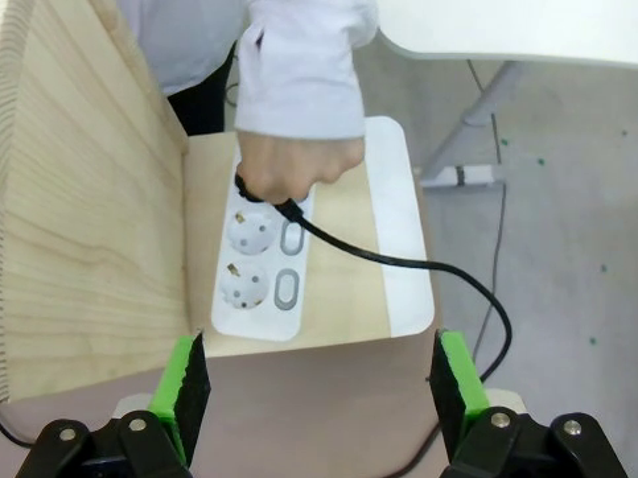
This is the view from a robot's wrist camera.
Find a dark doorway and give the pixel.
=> This photo doesn't show any dark doorway.
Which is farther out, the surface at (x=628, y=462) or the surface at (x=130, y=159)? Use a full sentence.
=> Between the surface at (x=130, y=159) and the surface at (x=628, y=462), the one that lies farther from the camera is the surface at (x=628, y=462).
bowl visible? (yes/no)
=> No
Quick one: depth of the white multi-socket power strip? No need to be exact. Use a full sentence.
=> The distance from the camera to the white multi-socket power strip is 372 mm.
